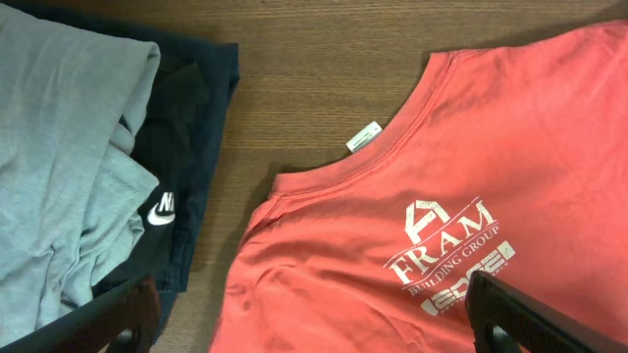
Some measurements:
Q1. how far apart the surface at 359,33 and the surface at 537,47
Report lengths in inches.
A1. 6.3

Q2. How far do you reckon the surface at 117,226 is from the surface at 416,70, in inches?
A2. 10.5

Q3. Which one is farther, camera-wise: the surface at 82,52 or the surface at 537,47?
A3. surface at 537,47

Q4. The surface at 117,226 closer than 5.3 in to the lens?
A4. No

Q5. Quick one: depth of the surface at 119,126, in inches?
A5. 8.1

